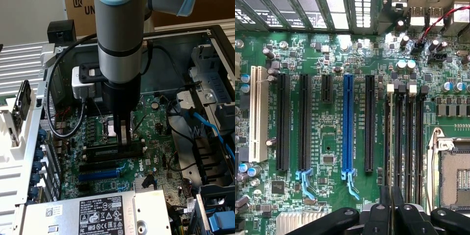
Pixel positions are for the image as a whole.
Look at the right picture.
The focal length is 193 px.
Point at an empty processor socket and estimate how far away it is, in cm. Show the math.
Position in the image: (465, 176)
Opposite edges: (465, 150), (465, 209)
Size in the image = 209 - 150 = 59 px
True size: about 5.9 cm
Depth = focal length * true size / size in the image = 193 * 5.9 / 59 = 19.3 cm
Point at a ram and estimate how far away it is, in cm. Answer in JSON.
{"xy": [389, 147], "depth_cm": 18.9}
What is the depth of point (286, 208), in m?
0.18
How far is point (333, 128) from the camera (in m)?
0.19
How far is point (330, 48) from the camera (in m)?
0.19
